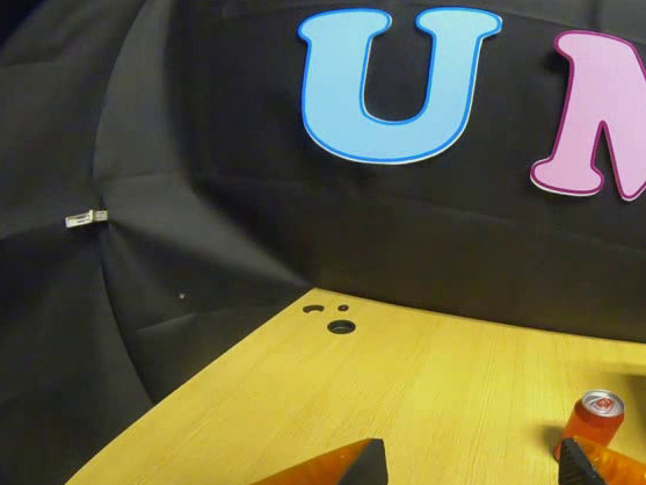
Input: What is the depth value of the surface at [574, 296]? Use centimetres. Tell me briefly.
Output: Roughly 53.0 centimetres from the viewpoint.
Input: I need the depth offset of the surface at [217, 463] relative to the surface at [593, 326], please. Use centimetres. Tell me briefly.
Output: Something like -16.7 centimetres.
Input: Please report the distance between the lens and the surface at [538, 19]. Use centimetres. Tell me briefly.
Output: About 40.1 centimetres from the camera.
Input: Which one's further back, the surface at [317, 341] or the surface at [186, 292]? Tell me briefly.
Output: The surface at [186, 292] is more distant.
